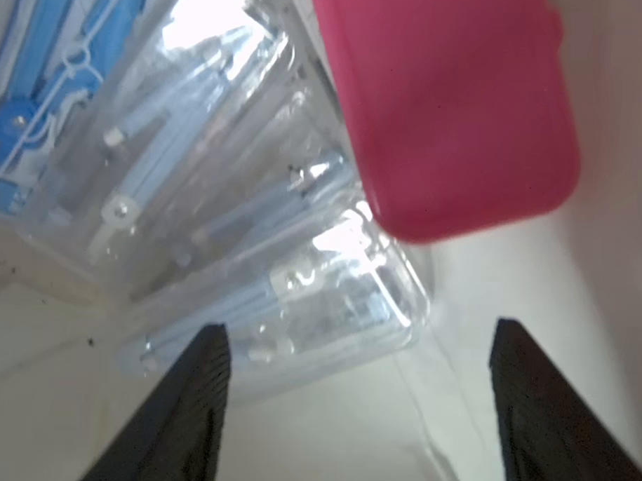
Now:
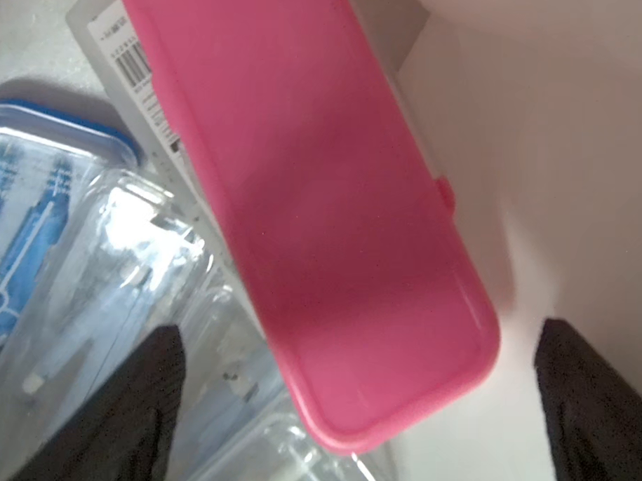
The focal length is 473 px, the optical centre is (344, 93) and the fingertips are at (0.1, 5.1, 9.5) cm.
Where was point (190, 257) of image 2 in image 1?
[272, 51]
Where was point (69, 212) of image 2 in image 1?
out of view
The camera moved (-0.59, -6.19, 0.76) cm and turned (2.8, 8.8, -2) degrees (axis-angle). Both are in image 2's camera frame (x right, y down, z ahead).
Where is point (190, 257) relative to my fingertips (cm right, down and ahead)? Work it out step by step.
Match in image 1: (272, 51)
Lens distortion: small
With the camera's turn undone = (272, 51) rotated by (-2.8, -8.8, 2) degrees = (197, 69)
Parallax in y = 69 − 257 = -188 px
Pixels from centre = 69 − 93 = -24 px
Depth = (focal length × move down − pixels from centre × move ahead) / parallax = (473 × (-6.19) − (-24) × 0.76) / (-188) = (-2927.87 − (-18.24)) / (-188) = -2909.63 / (-188) = 15.5 cm
Right of the camera ≈ -5.1 cm
Down from the camera ≈ 5.0 cm
From the fingertips = (right, down, depth) − fingertips = (-5.1, 5.0, 15.5) − (0.1, 5.1, 9.5) = (-5.2, -0.1, 6.0) cm
Between the fingers? no
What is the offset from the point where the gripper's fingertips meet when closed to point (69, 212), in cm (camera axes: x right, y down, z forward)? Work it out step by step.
Match in image 1: out of view, so can't triangulate
Estimated depth ≈ 15.9 cm
Right of the camera ≈ -9.3 cm
Down from the camera ≈ 3.8 cm
From the fingertips = (right, down, depth) − fingertips = (-9.3, 3.8, 15.9) − (0.1, 5.1, 9.5) = (-9.4, -1.3, 6.4) cm
Between the fingers? no
